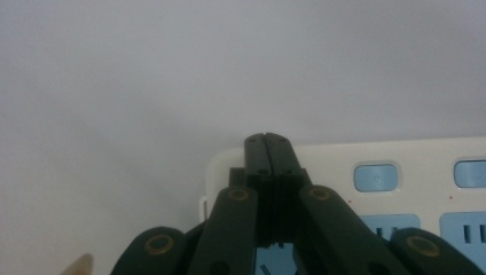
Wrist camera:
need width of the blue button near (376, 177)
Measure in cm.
~1.1 cm
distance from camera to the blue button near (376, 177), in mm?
~108 mm
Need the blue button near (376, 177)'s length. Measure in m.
~0.019 m
